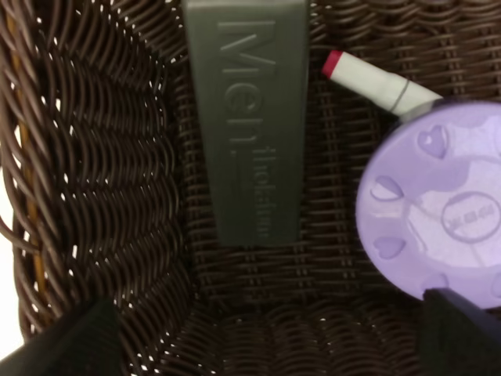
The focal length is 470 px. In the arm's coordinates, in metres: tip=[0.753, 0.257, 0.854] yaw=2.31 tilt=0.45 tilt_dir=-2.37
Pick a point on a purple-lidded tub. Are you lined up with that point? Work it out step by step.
Purple-lidded tub: at (428, 200)
Going straight down, the gripper lands at: (263, 261)
Offset right in the image ≈ 0.057 m
Offset up in the image ≈ 0.029 m
Image right, in the arm's axes = (cos(yaw), sin(yaw)) = (cos(2.31), sin(2.31)) = (-0.674, 0.739)
Image up, in the arm's axes = (-sin(yaw), cos(yaw)) = (-0.739, -0.674)
Move = offset right × image right + offset up × image up = 0.057 × (-0.674, 0.739) + 0.029 × (-0.739, -0.674) = (-0.060, 0.023) m
Goal = tip + move = (0.753, 0.257) + (-0.060, 0.023) = (0.693, 0.280) m
Length of the move = √((-0.060)² + 0.023²) = 0.064 m
Lined up (within 0.02 m)? 0.064 ≥ 0.02, so no
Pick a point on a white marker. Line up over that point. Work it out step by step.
White marker: at (392, 92)
Going straight down, the gripper lands at: (263, 261)
Offset right in the image ≈ 0.059 m
Offset up in the image ≈ 0.079 m
Image right, in the arm's axes = (cos(yaw), sin(yaw)) = (cos(2.31), sin(2.31)) = (-0.674, 0.739)
Image up, in the arm's axes = (-sin(yaw), cos(yaw)) = (-0.739, -0.674)
Move = offset right × image right + offset up × image up = 0.059 × (-0.674, 0.739) + 0.079 × (-0.739, -0.674) = (-0.098, -0.010) m
Goal = tip + move = (0.753, 0.257) + (-0.098, -0.010) = (0.655, 0.247) m
Length of the move = √((-0.098)² + (-0.010)²) = 0.099 m
Lined up before moving (within 0.02 m)? 0.099 ≥ 0.02, so no
